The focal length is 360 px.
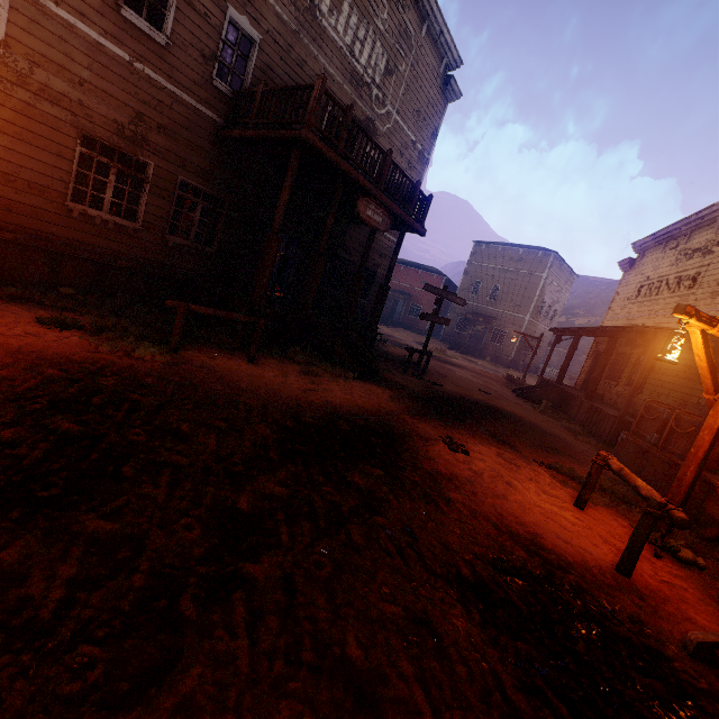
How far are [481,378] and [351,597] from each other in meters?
17.7

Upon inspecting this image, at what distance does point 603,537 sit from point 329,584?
13.4 ft

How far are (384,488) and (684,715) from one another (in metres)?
2.65

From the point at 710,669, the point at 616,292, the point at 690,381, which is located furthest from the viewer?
the point at 616,292

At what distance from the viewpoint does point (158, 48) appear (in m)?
7.61

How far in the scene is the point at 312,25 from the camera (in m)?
10.1

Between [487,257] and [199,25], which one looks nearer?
[199,25]

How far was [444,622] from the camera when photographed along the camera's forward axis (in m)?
2.48

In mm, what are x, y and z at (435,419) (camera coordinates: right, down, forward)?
(1614, 1279, 7652)

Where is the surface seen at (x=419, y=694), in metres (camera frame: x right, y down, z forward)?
(0.32, 1.80, 1.93)

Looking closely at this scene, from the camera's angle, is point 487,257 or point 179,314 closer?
point 179,314

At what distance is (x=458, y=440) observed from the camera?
671 cm

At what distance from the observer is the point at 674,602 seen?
12.0 ft

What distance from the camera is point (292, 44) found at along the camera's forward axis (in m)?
9.80

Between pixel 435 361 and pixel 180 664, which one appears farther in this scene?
pixel 435 361

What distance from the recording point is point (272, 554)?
2.59 metres

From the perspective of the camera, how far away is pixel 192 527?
2.59 meters

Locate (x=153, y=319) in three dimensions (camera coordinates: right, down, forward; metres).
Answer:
(-4.61, -0.89, 8.05)

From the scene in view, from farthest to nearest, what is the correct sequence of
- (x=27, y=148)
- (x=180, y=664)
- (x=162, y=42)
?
(x=162, y=42), (x=27, y=148), (x=180, y=664)

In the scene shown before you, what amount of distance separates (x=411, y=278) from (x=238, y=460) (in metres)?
38.8

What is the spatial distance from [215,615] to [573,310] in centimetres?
7286

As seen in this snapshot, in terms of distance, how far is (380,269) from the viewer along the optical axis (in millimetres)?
16766

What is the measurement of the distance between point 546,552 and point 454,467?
65.0 inches
